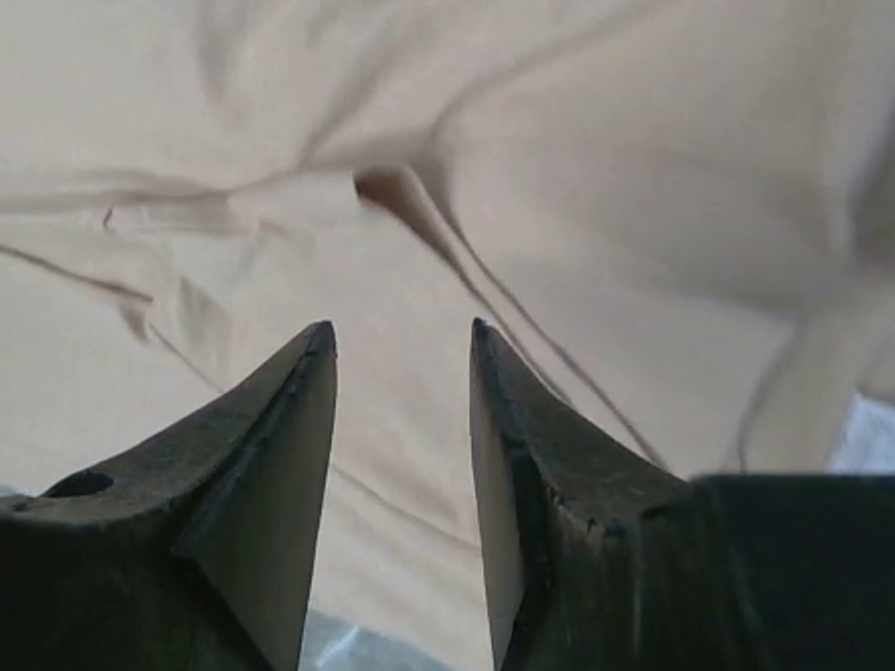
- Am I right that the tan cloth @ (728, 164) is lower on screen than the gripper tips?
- No.
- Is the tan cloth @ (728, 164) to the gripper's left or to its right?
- Right.
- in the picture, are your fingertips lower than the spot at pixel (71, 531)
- No.
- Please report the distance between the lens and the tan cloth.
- Roughly 7.9 in.
